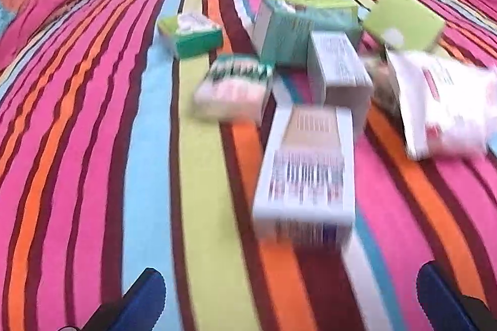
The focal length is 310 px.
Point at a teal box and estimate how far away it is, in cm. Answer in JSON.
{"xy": [296, 19], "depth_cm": 21.7}
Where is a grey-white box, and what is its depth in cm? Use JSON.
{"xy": [339, 70], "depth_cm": 18.3}
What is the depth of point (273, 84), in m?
0.252
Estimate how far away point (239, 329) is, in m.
0.133
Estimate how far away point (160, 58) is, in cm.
28.6
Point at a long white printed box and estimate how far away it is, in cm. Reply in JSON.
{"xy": [309, 171], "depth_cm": 15.0}
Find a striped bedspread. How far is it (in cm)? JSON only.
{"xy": [89, 141], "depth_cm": 20.9}
